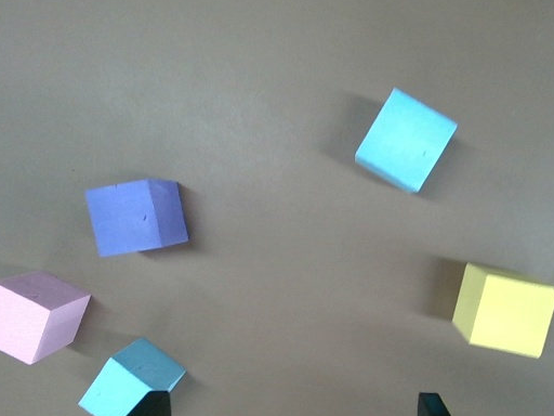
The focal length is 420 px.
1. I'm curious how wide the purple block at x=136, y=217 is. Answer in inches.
3.2
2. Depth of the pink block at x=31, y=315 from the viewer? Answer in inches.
15.1
